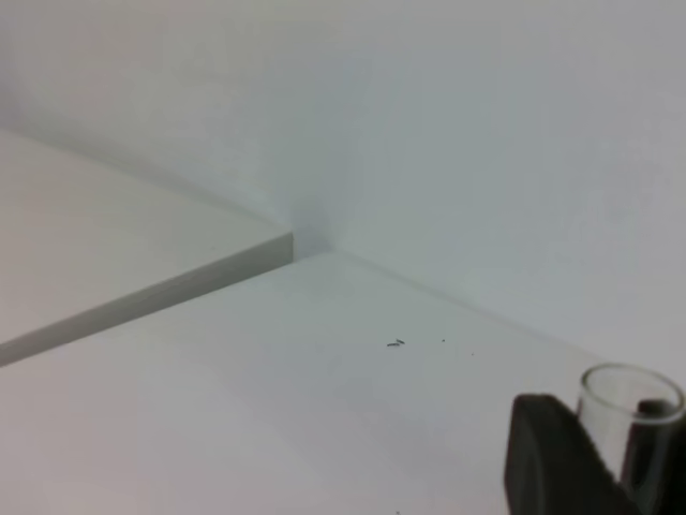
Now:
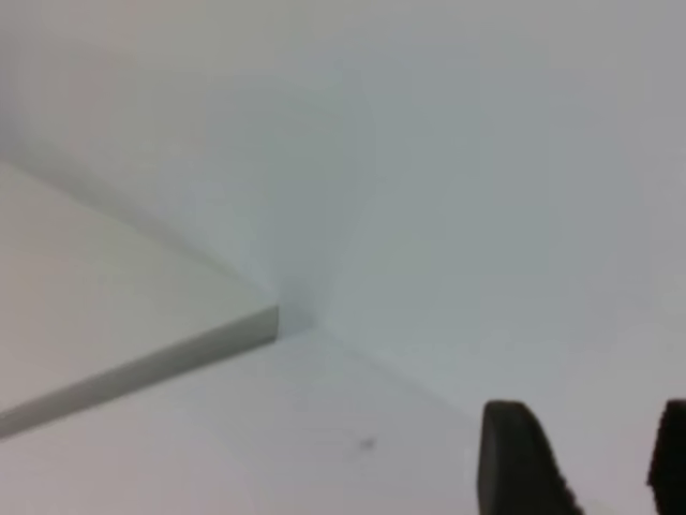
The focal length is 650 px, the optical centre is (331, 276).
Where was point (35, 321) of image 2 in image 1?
[43, 261]
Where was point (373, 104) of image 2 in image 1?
out of view
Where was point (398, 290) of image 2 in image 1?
[415, 195]
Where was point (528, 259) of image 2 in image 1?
[555, 138]
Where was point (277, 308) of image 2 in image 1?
[291, 234]
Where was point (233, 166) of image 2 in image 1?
[232, 89]
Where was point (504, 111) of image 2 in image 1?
out of view
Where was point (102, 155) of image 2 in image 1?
[99, 99]
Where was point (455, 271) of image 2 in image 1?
[475, 165]
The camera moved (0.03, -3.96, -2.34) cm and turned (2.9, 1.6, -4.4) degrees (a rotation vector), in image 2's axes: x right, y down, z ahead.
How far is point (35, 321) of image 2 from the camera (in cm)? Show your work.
Same point in image 1: (43, 261)
Lens distortion: small
Without the rotation = (43, 261) rotated by (-2.9, -1.6, 4.4) degrees = (22, 271)
Disparity in y = 271 - 321 = -50 px
Pixels from centre = 271 - 276 = -5 px
Depth = (focal length * move down - pixels from centre * move ahead) / disparity = (650 * (-3.96) - (-5) * (-2.34)) / (-50) = (-2574 - 11.7) / (-50) = -2585.7 / (-50) = 51.7 cm
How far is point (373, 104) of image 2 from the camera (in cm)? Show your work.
Same point in image 1: out of view, so can't triangulate
Depth ≈ 46.7 cm
